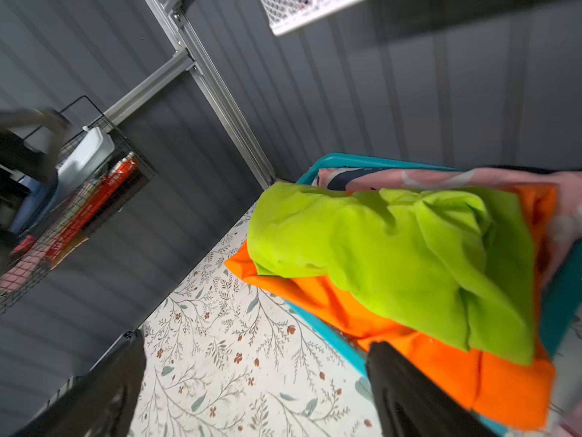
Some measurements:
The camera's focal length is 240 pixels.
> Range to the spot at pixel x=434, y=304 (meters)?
It's about 0.196 meters away.
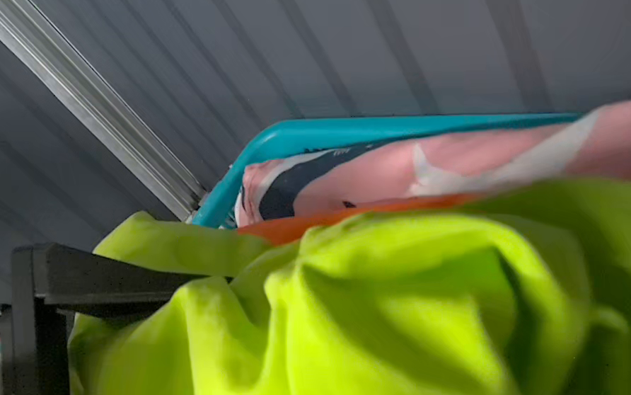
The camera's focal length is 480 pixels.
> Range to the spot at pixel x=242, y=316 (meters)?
It's about 0.109 meters away.
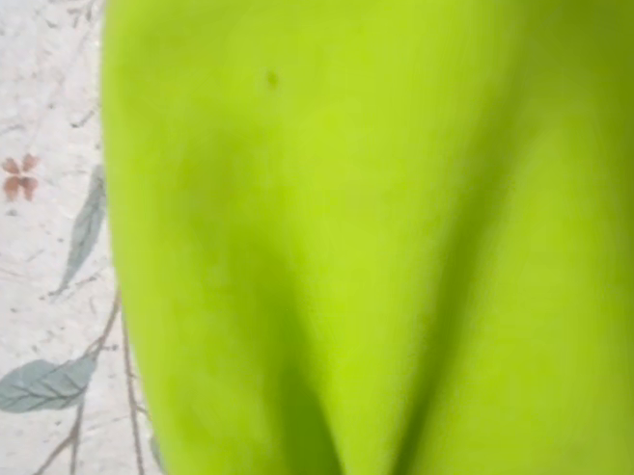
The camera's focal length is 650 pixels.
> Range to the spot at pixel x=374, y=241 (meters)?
It's about 0.069 meters away.
